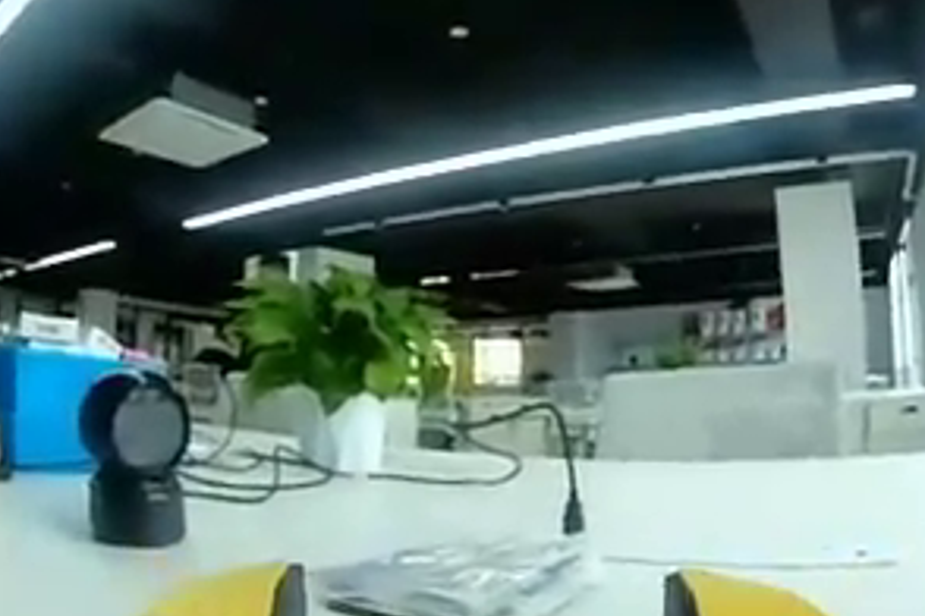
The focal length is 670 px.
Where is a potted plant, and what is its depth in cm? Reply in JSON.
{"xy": [344, 337], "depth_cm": 92.2}
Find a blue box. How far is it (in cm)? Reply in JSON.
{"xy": [29, 385], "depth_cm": 61.4}
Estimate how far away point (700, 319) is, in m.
5.224
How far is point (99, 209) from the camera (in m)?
5.135
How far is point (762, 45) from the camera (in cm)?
335.1
